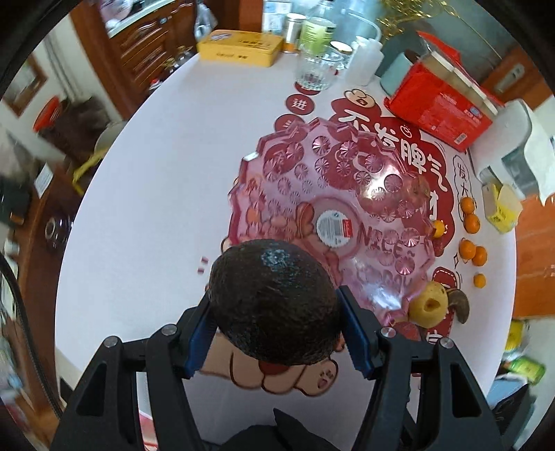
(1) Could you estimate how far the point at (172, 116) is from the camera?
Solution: 12.2 in
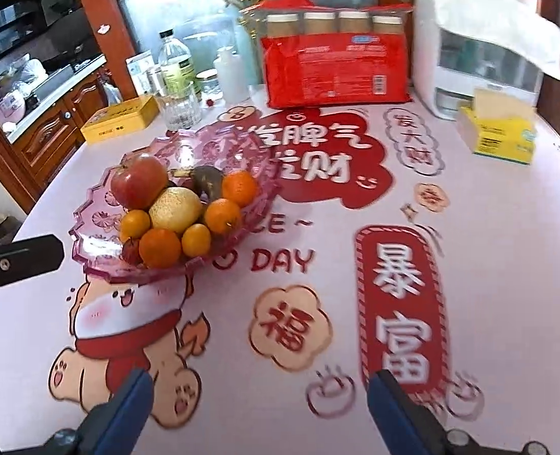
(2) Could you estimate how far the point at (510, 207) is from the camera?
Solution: 14.9 in
